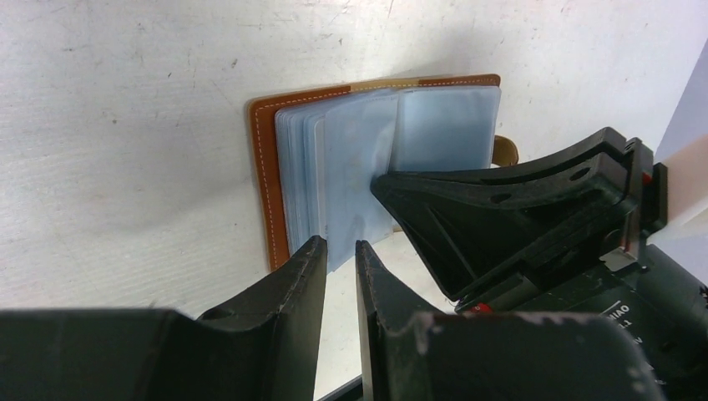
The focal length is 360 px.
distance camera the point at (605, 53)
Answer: 33.9 cm
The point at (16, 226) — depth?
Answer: 13.3 cm
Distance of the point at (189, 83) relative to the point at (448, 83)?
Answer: 15.7 cm
